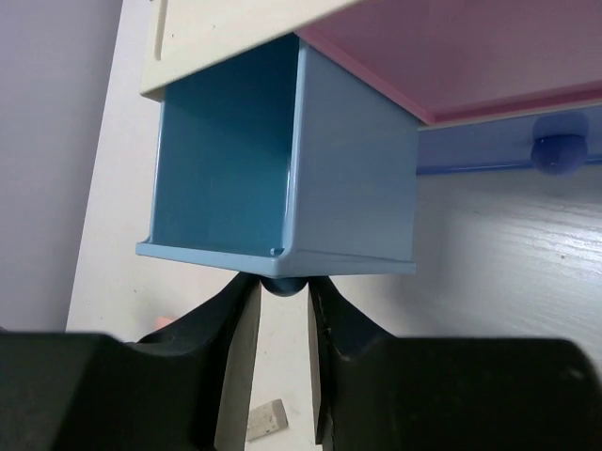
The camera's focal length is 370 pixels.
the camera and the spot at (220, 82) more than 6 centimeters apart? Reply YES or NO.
YES
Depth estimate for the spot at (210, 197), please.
It's about 15.1 centimeters away.
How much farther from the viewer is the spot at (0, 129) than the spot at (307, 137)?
Something like 49.0 centimeters.
